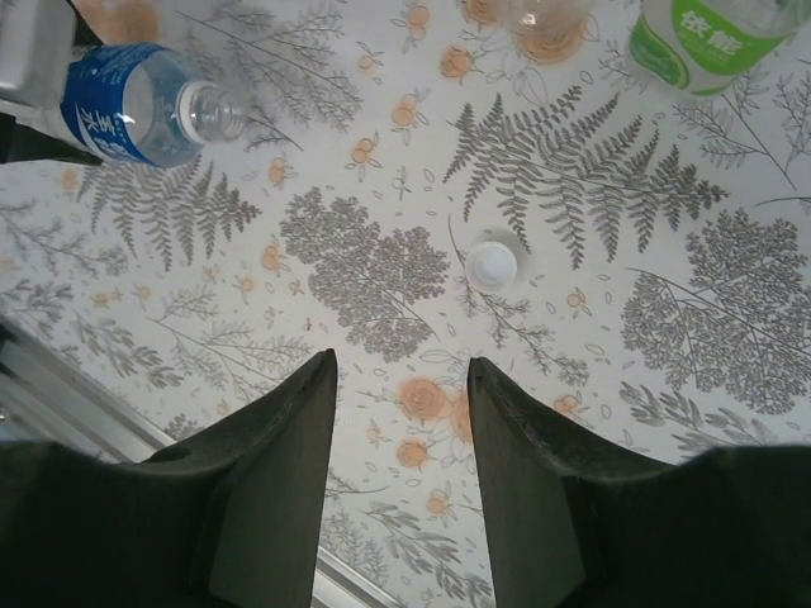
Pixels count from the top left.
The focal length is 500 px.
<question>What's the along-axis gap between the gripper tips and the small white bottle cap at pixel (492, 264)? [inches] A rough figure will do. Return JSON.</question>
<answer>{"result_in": 5}</answer>
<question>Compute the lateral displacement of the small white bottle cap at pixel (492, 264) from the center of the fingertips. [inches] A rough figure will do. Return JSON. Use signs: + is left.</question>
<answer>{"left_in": -2}</answer>
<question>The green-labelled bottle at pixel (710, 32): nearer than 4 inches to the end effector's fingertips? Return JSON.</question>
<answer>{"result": false}</answer>
